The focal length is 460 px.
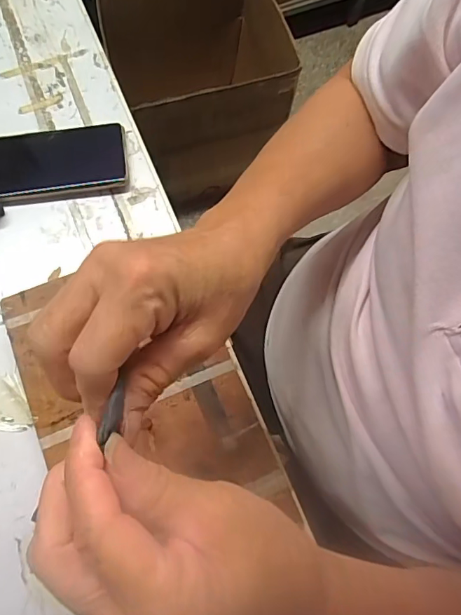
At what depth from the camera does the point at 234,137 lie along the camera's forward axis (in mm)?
1047

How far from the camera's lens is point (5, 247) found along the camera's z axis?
1.430ft

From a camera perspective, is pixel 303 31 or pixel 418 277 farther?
pixel 303 31

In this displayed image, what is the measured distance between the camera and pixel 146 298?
0.171 m

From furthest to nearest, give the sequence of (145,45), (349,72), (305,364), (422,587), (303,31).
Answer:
(303,31)
(145,45)
(305,364)
(349,72)
(422,587)

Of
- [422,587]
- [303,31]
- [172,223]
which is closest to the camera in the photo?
[422,587]

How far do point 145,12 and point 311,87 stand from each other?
25.20 inches

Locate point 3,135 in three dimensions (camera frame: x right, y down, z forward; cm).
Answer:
(-24.5, -18.6, 45.8)

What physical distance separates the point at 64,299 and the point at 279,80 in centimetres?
87.4

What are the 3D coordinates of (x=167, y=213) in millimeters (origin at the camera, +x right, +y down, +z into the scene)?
(-66, -99, 464)

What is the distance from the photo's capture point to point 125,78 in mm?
1158

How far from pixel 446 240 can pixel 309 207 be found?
0.073 metres

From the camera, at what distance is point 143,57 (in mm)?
1122

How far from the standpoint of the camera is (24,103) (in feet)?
1.553

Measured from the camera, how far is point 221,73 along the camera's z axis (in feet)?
4.220

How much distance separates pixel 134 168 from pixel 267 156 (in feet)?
0.766

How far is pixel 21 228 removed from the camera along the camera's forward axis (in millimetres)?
442

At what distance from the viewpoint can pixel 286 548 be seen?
7.22 inches

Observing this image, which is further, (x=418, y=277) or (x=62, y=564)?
(x=418, y=277)

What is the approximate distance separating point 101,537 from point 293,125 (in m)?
0.263

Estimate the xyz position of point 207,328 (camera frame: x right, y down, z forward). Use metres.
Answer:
(-0.011, 0.008, 0.196)

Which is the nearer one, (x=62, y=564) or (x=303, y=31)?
(x=62, y=564)

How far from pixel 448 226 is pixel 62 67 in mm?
457
